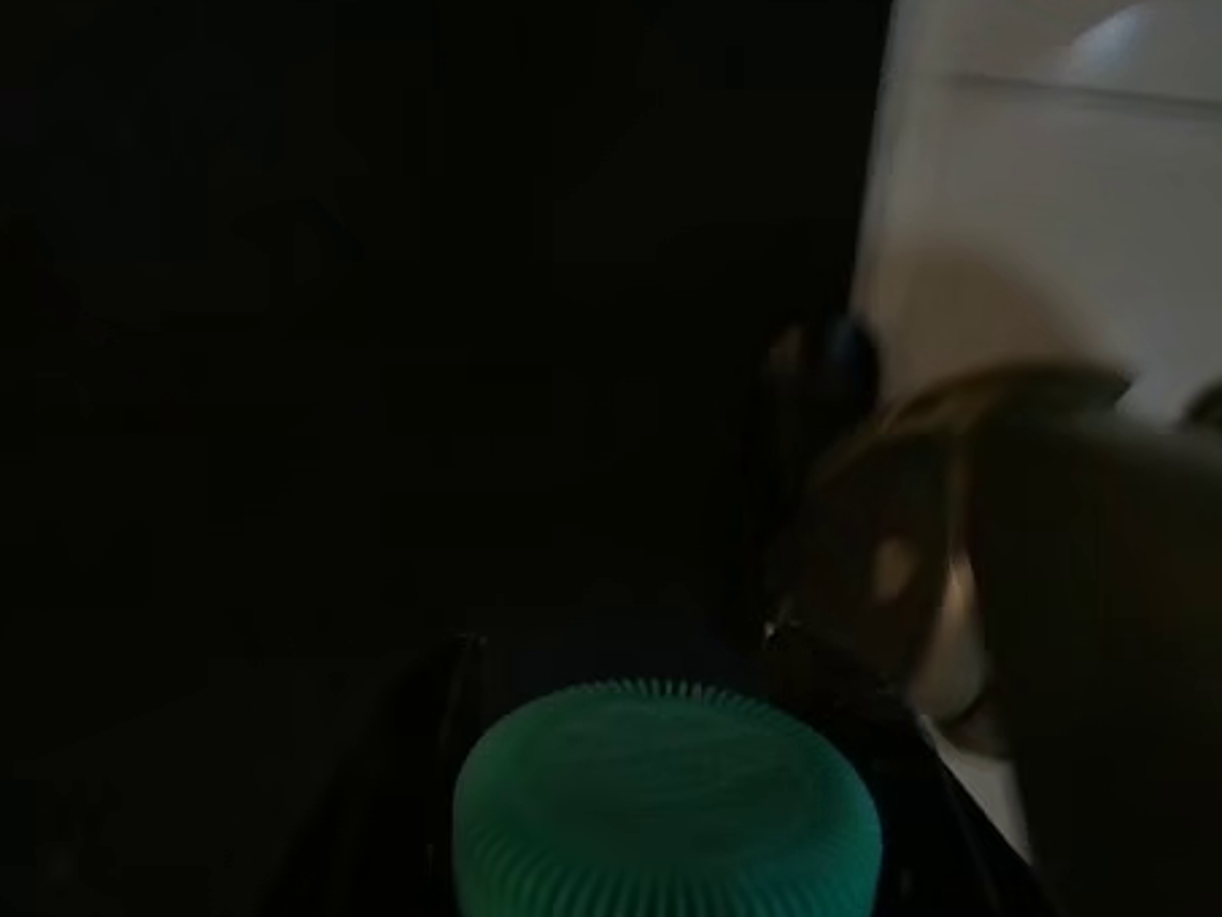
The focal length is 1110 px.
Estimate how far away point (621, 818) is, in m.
0.069
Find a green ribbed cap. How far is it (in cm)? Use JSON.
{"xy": [670, 848], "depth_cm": 6.7}
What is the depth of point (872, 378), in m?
0.614
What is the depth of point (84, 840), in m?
0.677
